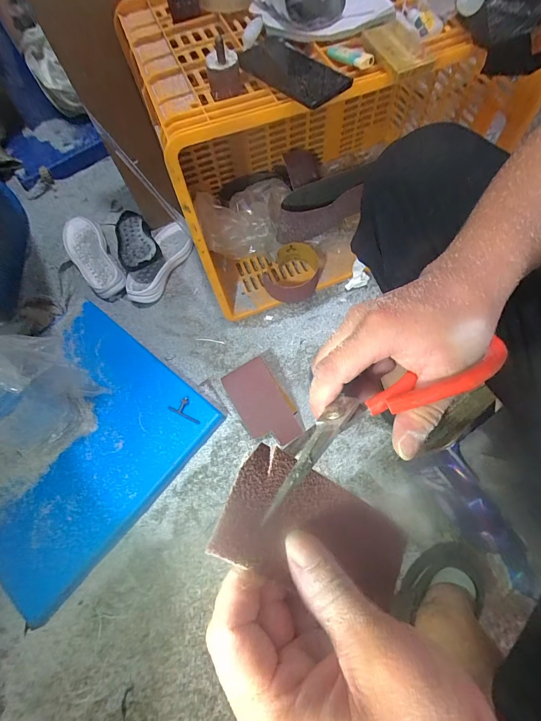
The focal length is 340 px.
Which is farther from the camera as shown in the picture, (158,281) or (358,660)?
(158,281)

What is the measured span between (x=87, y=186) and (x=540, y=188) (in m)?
1.227

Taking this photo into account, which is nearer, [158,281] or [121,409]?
[121,409]

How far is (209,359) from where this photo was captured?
81.8cm

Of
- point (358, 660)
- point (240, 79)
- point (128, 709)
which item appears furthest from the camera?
point (128, 709)

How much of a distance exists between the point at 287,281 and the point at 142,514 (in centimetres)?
63.2

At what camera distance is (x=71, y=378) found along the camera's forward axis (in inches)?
29.12

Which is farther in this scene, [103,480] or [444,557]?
[103,480]

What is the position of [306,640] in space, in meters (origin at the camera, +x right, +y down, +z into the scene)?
(0.016, 0.124, 0.149)

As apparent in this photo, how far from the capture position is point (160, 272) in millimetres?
876

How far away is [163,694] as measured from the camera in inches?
22.64

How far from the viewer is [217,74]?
441 millimetres

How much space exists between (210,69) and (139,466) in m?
0.670

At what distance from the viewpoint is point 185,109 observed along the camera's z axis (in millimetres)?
456

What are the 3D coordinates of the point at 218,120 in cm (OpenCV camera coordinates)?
(-6.8, -31.6, 44.0)

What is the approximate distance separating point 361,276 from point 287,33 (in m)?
0.498

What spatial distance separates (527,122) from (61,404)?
1026 millimetres

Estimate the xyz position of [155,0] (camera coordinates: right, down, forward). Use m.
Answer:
(-0.196, -0.613, 0.570)

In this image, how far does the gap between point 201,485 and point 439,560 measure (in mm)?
467

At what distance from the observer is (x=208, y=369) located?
808mm

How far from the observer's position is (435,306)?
0.645 feet

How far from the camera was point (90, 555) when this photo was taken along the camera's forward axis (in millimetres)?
635

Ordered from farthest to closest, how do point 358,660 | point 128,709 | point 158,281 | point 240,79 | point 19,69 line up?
point 19,69 → point 158,281 → point 128,709 → point 240,79 → point 358,660
